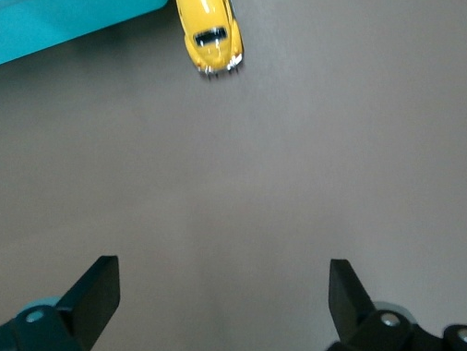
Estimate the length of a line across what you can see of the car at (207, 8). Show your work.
Actual size ≈ 4.3 cm
Endpoints: (179, 16), (230, 2)
Apparent size = √((230 − 179)² + (16 − 2)²) = 53 px
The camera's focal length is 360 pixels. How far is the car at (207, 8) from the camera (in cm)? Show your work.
Distance from the camera = focal length × actual size ÷ apparent size = 360 × 4.3 ÷ 53 = 29.2 cm
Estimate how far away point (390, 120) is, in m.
0.303
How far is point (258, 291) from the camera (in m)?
0.307
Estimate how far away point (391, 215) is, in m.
0.301
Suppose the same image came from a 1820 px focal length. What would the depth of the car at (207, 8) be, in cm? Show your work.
Distance from the camera = focal length × actual size ÷ apparent size = 1820 × 4.3 ÷ 53 = 147.7 cm
